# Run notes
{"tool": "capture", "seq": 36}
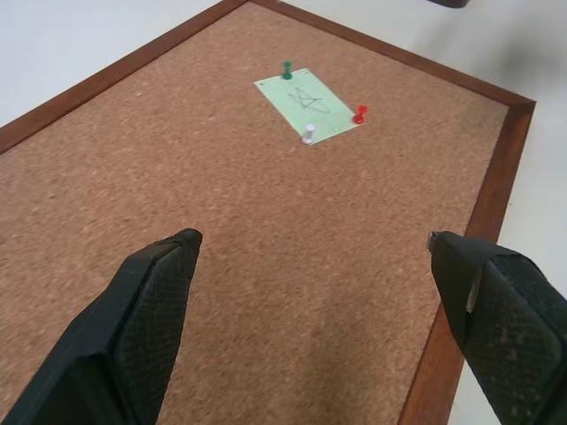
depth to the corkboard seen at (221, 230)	7.6 inches
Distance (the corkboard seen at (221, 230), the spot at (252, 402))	3.5 inches
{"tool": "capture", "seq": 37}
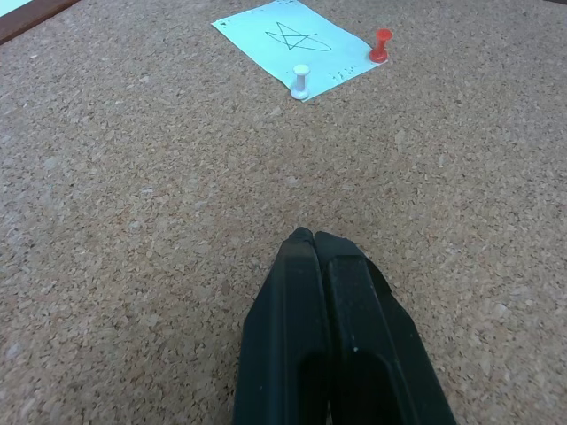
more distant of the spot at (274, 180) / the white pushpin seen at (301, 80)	the white pushpin seen at (301, 80)
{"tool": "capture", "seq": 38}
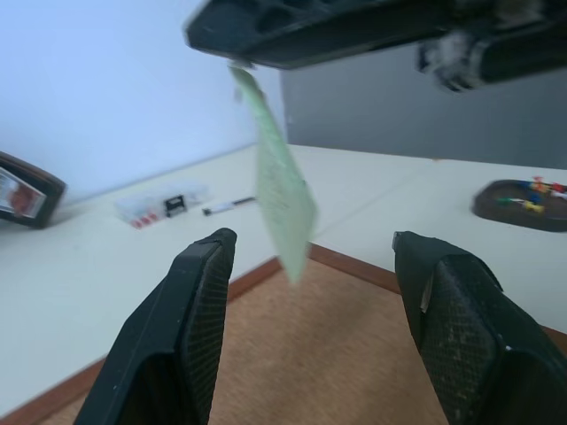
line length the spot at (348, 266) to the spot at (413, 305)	7.5 inches
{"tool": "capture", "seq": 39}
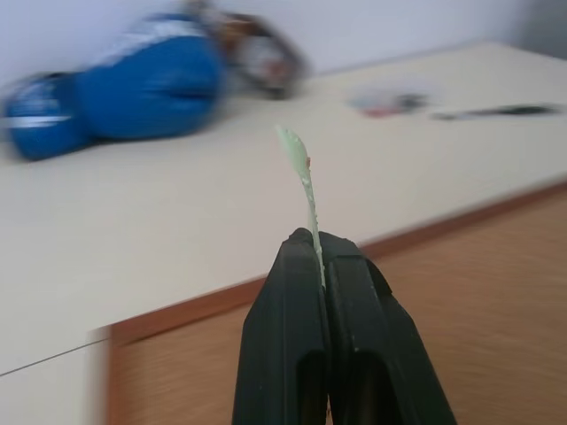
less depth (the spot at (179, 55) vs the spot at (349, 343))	the spot at (349, 343)
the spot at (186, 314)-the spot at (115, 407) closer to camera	the spot at (115, 407)
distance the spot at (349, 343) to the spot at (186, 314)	7.4 inches
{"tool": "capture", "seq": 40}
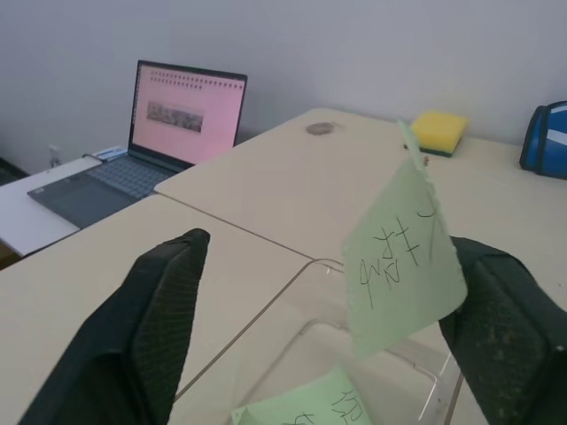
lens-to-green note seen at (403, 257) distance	4.0 inches
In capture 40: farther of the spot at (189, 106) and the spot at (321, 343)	the spot at (189, 106)
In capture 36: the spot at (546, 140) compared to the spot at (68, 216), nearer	the spot at (68, 216)
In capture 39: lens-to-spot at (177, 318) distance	8.7 inches
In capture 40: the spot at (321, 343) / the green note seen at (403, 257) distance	6.0 inches
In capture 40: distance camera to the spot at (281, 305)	10.4 inches
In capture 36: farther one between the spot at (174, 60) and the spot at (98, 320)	the spot at (174, 60)
